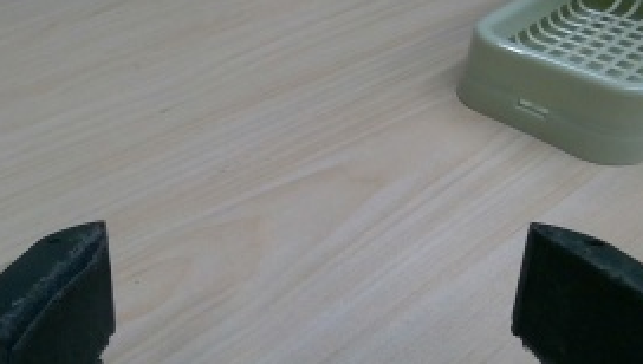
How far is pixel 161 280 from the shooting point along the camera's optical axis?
6.95 inches

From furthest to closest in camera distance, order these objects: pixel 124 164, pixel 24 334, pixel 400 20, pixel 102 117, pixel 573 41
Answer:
pixel 400 20, pixel 573 41, pixel 102 117, pixel 124 164, pixel 24 334

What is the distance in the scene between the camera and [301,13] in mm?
331

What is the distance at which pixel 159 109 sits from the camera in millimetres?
254

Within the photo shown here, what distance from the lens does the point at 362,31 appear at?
311mm

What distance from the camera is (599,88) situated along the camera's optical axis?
0.21m

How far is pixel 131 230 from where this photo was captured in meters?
0.19

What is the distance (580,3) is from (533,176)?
12.6 centimetres

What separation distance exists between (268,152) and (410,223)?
71 millimetres

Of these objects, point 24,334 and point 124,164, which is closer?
point 24,334

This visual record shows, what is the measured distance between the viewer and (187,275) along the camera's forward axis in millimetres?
179

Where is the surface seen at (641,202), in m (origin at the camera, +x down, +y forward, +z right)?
(0.008, 0.208, 0.122)

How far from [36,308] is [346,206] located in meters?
0.15

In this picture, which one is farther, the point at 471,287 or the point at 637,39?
the point at 637,39

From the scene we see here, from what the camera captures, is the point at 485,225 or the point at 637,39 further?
the point at 637,39

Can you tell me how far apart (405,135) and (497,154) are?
4.0 cm

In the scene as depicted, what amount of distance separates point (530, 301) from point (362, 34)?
0.24 m

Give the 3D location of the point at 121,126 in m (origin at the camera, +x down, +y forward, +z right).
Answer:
(-0.027, 0.243, -0.097)

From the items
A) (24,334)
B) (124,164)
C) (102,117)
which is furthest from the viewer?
(102,117)

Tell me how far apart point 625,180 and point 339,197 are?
4.50 inches

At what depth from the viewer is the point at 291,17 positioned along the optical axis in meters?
0.33

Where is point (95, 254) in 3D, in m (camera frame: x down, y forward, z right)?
(0.012, 0.082, -0.038)

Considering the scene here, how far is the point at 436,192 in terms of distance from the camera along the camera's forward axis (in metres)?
0.21
